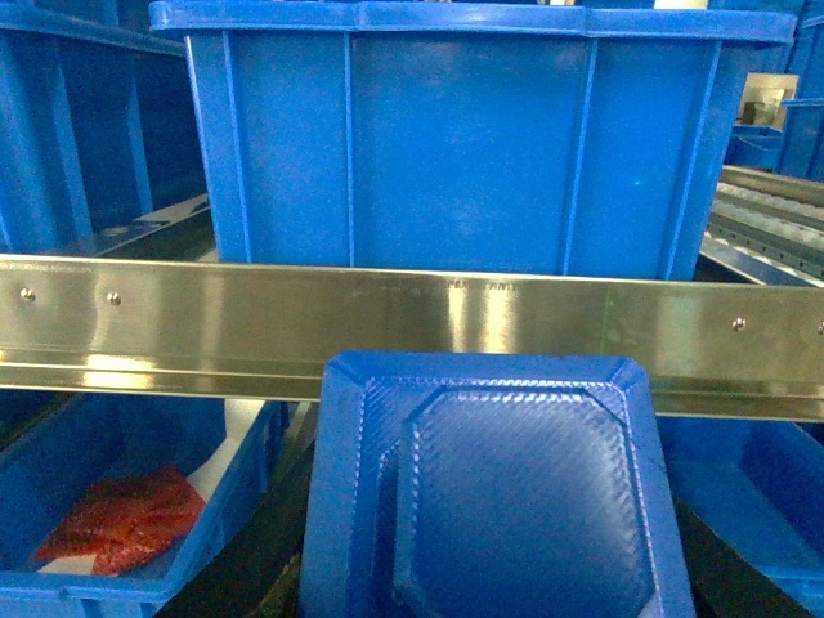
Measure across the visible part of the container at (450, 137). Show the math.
Actual size ≈ 30.4 cm
Edge pixels: (200, 129), (725, 146)
Size in the image = sqrt((725 - 200)^2 + (146 - 129)^2) = 525 px
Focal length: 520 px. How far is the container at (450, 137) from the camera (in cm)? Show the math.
Distance from the camera = focal length * actual size / size in the image = 520 * 30.4 / 525 = 30.1 cm
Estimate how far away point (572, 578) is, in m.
0.062
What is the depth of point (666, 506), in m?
0.065
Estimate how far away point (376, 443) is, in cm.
6.6
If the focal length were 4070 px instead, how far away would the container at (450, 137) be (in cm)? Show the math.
Distance from the camera = focal length * actual size / size in the image = 4070 * 30.4 / 525 = 235.7 cm
